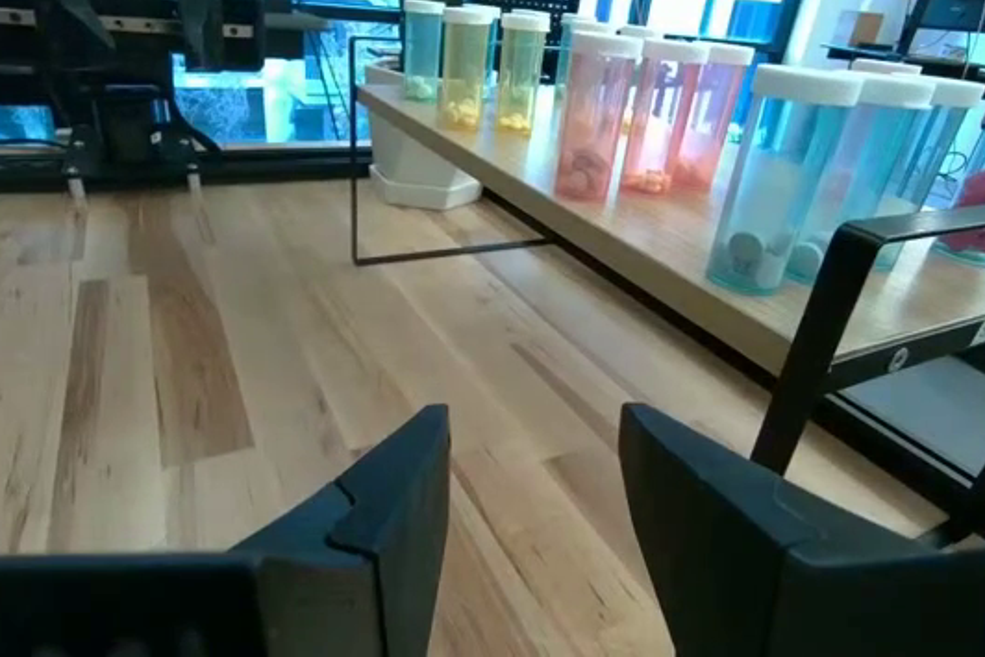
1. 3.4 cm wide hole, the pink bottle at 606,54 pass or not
yes
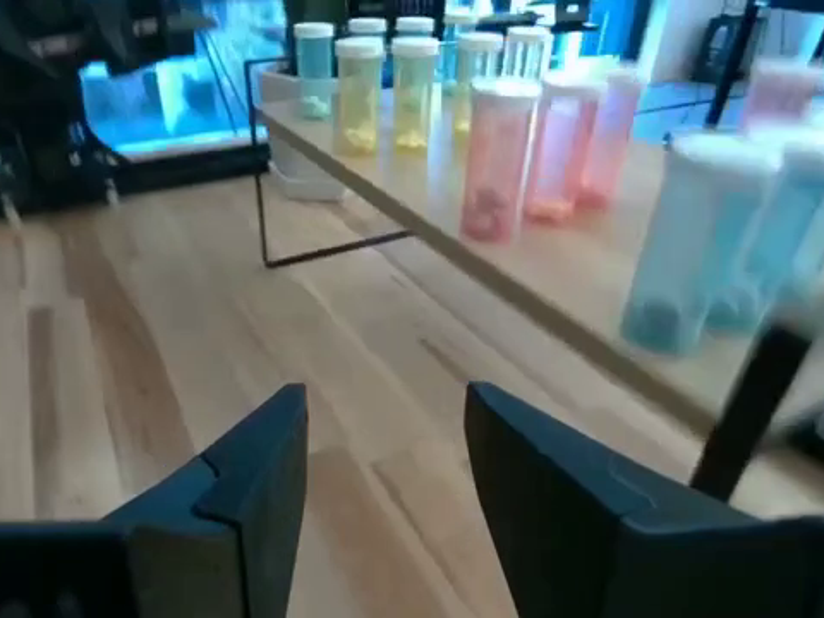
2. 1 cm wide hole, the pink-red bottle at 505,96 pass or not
no
